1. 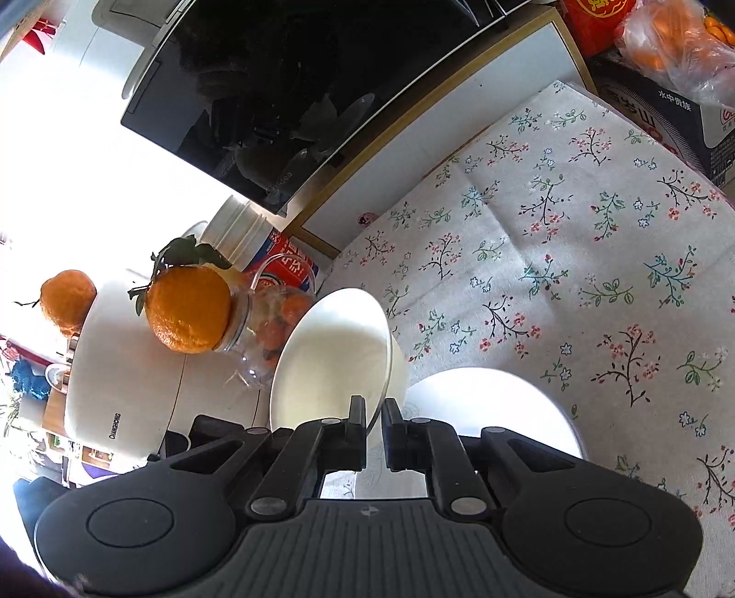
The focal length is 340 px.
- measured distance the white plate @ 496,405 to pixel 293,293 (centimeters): 27.0
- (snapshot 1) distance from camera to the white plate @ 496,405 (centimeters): 20.8
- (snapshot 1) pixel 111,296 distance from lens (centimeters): 35.6
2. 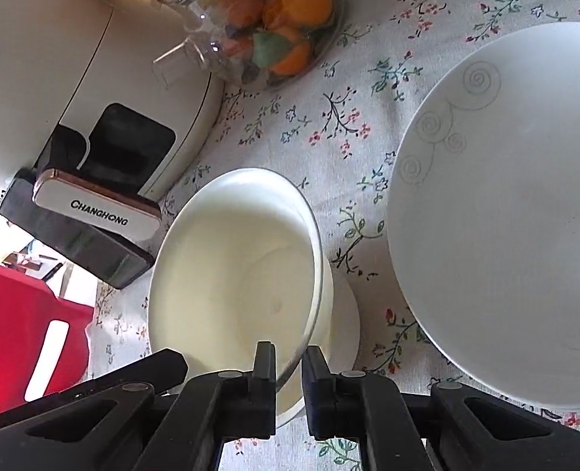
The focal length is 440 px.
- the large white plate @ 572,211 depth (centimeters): 18.3
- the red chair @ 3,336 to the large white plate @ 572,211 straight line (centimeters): 65.2
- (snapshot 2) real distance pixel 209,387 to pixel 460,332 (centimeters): 12.7
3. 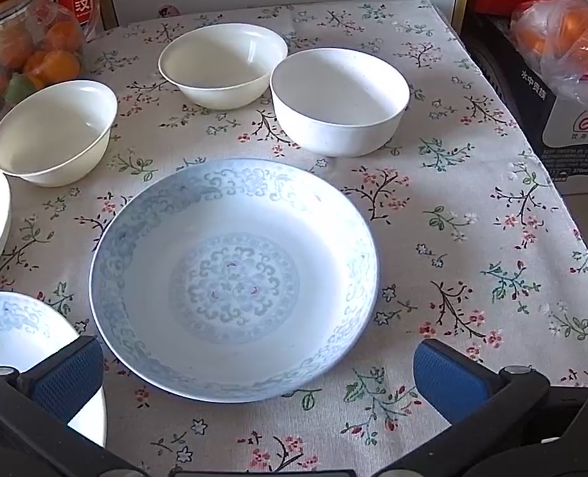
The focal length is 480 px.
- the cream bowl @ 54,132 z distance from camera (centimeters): 38.6
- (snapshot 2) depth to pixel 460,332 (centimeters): 17.7
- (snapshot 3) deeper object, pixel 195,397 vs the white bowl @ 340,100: white bowl @ 340,100
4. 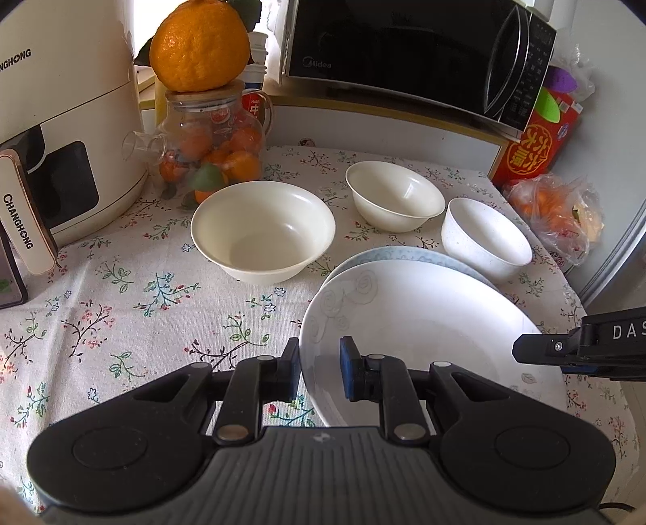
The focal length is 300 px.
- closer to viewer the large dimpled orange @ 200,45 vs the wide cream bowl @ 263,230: large dimpled orange
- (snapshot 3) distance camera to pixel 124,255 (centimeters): 30.3
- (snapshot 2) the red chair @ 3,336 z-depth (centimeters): 51.4
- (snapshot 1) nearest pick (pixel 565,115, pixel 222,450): pixel 222,450
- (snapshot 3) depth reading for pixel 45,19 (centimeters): 38.0
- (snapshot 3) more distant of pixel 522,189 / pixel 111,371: pixel 522,189
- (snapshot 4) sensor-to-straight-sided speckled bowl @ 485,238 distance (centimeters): 33.5
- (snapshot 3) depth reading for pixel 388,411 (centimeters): 25.5
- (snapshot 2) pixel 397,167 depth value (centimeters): 21.0
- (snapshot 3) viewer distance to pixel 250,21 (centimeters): 51.5
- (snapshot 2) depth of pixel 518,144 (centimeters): 20.4
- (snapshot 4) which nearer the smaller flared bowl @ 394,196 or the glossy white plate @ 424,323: glossy white plate
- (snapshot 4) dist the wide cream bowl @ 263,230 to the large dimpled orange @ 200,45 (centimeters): 18.5
